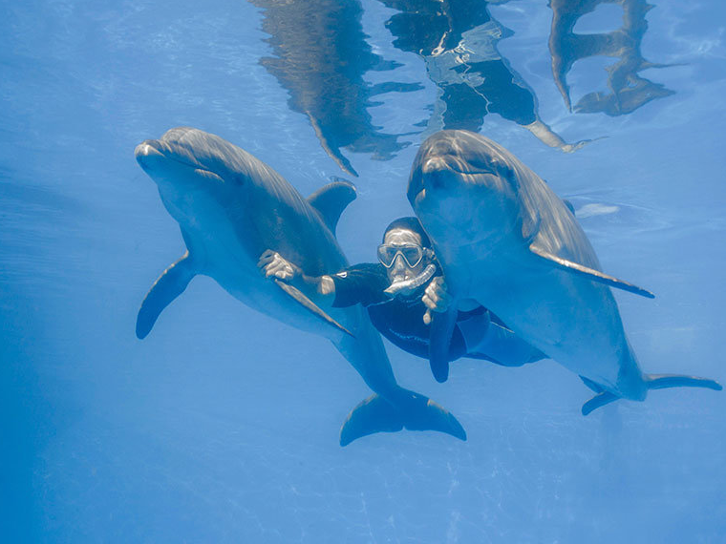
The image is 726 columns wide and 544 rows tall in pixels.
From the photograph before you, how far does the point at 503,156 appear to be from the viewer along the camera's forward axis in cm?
406

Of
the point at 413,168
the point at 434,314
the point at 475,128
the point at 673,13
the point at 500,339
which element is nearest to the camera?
the point at 413,168

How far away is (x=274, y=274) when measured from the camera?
15.0ft

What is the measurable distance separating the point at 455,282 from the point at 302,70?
7471mm

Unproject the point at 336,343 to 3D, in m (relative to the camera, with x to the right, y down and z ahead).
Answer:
(-0.35, 0.99, 7.02)

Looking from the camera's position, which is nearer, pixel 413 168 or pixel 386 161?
pixel 413 168

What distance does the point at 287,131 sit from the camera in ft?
43.1

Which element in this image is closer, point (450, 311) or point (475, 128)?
point (450, 311)

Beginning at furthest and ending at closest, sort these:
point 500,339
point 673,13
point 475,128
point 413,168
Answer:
point 475,128 > point 673,13 > point 500,339 > point 413,168

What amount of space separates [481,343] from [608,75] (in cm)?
750

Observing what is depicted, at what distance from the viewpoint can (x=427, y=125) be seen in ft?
40.9

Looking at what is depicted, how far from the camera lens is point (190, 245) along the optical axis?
5.61 m

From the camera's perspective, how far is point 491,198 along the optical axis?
358cm

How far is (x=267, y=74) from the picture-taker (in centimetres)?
1070

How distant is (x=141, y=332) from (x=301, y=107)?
270 inches

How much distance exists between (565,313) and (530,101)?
27.1 ft

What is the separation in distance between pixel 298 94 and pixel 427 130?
336 cm

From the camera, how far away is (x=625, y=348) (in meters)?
5.86

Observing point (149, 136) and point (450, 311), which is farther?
point (149, 136)

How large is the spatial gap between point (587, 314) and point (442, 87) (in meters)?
7.28

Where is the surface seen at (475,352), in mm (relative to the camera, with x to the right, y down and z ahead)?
(1479, 1060, 6599)

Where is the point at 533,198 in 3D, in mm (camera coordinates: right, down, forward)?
(1444, -624, 4265)

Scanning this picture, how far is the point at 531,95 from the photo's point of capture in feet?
36.6
